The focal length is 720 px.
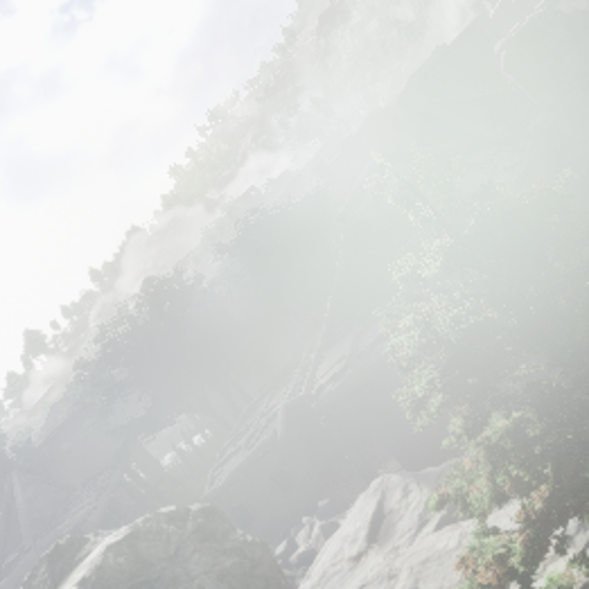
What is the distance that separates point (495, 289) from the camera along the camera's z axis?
7.92 metres

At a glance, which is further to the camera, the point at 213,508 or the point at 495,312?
the point at 213,508

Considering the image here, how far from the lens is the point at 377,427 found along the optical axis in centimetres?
2542

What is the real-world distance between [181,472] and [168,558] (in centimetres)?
4898

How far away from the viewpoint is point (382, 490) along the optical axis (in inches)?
833

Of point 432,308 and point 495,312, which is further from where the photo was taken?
point 432,308

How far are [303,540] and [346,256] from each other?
8.95 metres

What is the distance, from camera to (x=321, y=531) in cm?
2377

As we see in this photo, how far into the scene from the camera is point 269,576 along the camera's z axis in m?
14.8

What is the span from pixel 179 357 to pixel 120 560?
35.1 metres

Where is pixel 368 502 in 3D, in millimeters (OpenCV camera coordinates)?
(1895, 5222, 20981)

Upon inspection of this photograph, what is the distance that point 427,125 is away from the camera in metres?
34.7

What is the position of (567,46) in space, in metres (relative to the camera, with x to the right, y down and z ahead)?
(8.38, -7.75, 21.69)

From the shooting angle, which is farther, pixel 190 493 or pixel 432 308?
pixel 190 493

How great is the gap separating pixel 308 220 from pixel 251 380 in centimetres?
1565

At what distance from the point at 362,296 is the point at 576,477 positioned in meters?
15.9

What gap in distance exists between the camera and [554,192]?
8.38 m

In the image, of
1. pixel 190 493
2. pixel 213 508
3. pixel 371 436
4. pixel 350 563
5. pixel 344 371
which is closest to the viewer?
pixel 213 508

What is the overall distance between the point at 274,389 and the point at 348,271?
17278mm

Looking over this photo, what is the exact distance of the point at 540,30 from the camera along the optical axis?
71.1 ft

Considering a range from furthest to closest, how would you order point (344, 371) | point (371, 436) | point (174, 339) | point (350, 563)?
point (174, 339), point (371, 436), point (344, 371), point (350, 563)

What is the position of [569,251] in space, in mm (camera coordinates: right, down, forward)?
(2687, -501, 7352)

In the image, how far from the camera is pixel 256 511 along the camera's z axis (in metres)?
31.4
